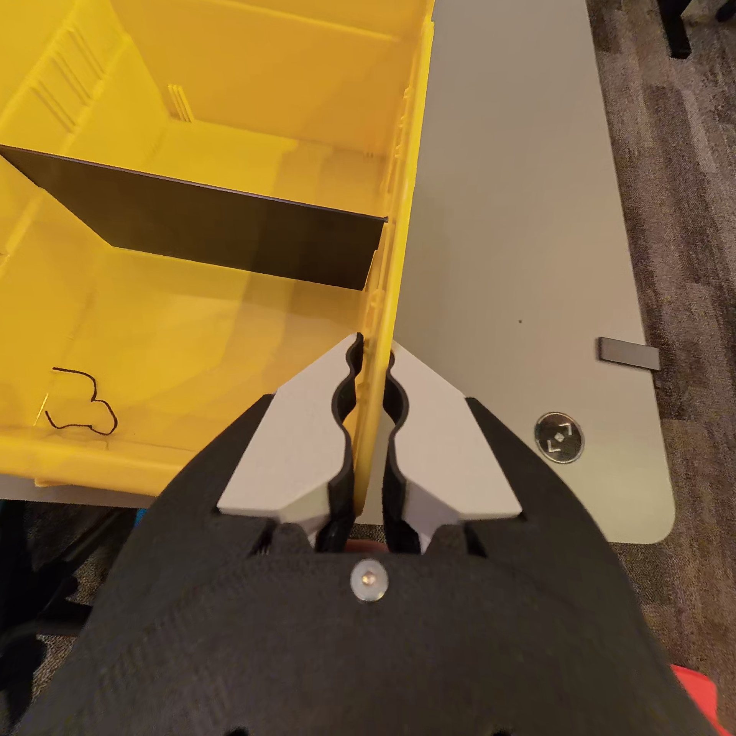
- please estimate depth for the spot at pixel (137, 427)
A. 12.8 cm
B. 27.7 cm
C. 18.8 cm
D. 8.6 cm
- C
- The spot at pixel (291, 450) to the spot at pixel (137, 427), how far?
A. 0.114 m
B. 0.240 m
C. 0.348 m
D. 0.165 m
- D
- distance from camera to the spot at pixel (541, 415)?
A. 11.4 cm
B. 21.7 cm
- B
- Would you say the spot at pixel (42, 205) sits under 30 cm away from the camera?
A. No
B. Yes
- B
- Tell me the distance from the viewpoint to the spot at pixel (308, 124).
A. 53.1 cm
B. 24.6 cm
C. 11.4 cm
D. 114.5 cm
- B
